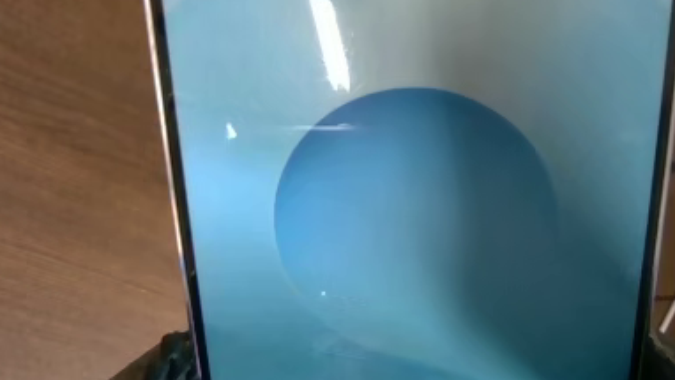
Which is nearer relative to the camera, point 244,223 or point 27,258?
point 244,223

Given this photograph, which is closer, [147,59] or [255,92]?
[255,92]

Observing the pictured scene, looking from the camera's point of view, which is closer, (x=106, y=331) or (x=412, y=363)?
(x=412, y=363)

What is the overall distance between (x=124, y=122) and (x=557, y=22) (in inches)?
13.36

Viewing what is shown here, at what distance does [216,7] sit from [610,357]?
0.078 meters

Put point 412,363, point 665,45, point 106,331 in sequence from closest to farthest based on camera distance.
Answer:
1. point 665,45
2. point 412,363
3. point 106,331

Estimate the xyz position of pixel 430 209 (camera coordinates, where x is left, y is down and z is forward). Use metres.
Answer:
(-0.014, 0.003, 0.084)

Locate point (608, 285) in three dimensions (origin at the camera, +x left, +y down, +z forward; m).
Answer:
(-0.041, 0.015, 0.082)

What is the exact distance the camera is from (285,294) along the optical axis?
9.1 cm

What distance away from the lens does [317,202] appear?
8.6 centimetres

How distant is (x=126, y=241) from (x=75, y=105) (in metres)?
0.088

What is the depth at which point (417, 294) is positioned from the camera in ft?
0.291

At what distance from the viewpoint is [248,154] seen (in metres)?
0.086

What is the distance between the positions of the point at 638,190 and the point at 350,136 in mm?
42

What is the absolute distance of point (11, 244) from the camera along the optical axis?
0.354 meters

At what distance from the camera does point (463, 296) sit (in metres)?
0.087

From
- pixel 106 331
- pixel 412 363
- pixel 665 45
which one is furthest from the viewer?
pixel 106 331

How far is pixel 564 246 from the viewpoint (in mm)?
82

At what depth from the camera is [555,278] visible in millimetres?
84

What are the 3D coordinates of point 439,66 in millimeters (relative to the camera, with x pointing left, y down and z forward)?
(-14, -17, 78)

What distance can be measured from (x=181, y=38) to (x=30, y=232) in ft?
1.042

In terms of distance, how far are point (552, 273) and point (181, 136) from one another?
0.058m

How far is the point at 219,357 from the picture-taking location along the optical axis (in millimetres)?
96
